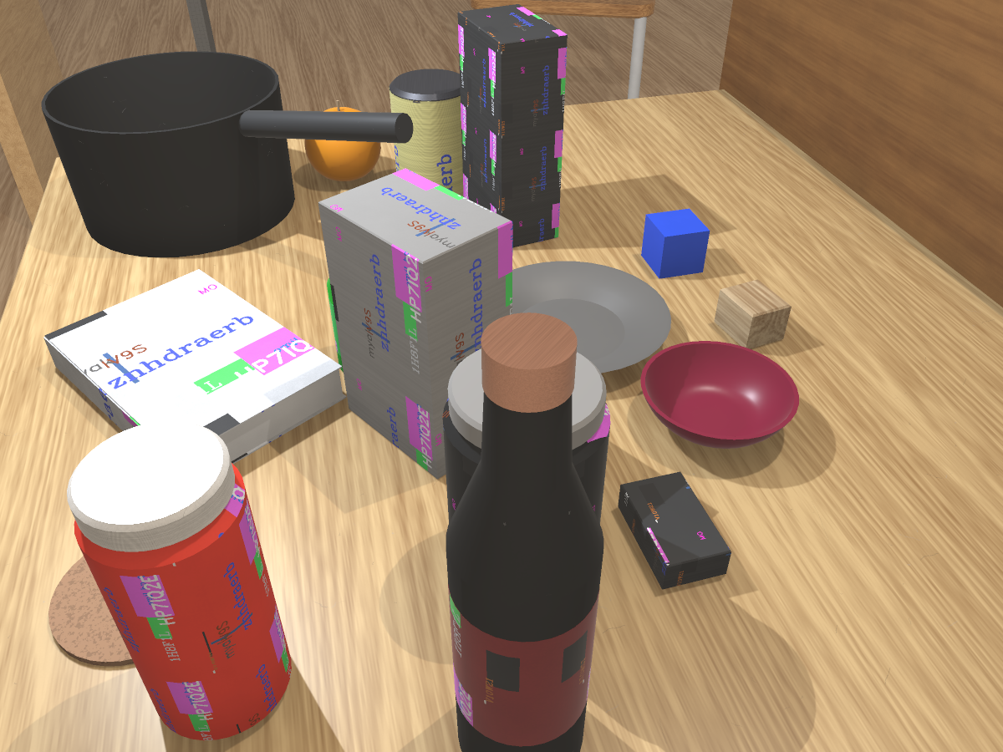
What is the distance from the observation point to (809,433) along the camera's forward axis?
1.886 feet

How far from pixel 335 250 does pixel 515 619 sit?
0.903 feet

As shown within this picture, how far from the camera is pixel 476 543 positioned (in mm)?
302

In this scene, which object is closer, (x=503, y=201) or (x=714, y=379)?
(x=714, y=379)

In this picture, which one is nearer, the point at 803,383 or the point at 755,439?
the point at 755,439

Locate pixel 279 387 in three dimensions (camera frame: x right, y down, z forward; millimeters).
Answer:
(-147, 7, 570)

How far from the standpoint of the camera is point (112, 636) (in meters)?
0.448

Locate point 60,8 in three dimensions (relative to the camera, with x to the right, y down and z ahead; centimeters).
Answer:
(-182.9, -152.4, 356.2)

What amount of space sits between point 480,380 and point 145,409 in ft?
0.853

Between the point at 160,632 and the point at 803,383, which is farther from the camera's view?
the point at 803,383

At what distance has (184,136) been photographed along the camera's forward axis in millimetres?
693

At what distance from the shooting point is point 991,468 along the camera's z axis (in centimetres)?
54.9

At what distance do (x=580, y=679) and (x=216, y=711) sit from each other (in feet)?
0.548

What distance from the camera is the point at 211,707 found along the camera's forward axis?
1.263 feet

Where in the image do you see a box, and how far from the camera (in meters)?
[412,300], 0.466 meters

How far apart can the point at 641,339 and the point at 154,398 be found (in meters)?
0.343

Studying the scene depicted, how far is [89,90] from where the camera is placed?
802mm

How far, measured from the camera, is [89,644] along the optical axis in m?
0.444
